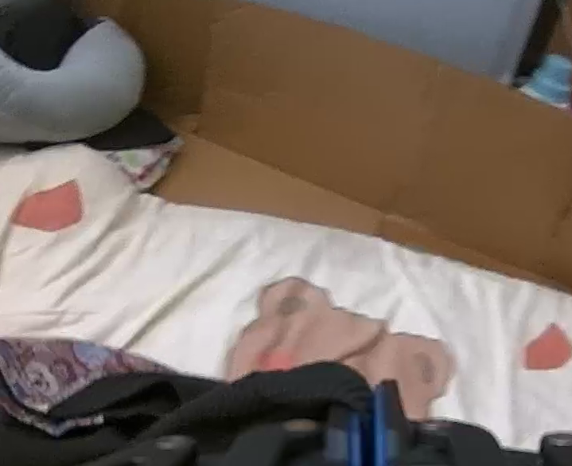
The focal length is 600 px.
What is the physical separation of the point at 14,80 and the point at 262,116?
34.2 cm

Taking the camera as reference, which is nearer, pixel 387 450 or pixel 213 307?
pixel 387 450

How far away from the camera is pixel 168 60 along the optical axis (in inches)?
30.78

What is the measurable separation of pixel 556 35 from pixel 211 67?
1.759 ft

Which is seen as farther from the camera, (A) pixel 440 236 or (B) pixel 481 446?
(A) pixel 440 236

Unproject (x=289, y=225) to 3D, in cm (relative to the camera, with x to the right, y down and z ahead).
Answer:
(0.4, -0.9, 69.1)

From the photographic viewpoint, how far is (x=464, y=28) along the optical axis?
0.649 metres

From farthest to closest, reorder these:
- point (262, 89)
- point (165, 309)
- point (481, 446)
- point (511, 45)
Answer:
point (262, 89) → point (511, 45) → point (165, 309) → point (481, 446)

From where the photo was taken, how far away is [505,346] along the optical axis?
0.604m

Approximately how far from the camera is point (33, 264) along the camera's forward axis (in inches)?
21.93

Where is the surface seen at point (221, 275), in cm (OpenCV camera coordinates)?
(-6.8, 4.4, 61.1)

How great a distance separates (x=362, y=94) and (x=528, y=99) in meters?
0.205

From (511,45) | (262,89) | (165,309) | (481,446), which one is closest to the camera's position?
(481,446)

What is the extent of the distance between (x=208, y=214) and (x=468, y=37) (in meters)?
0.379

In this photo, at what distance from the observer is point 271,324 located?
0.580m

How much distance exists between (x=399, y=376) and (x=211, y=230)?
0.867 ft

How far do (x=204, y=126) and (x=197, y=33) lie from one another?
0.480ft

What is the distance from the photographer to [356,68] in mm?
691

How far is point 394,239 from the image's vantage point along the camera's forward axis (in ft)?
2.430

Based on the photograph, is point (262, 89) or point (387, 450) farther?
point (262, 89)

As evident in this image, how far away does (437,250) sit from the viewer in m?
0.736

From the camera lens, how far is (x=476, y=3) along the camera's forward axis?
0.627m

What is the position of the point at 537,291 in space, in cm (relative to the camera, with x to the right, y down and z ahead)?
(31.1, 7.2, 67.4)
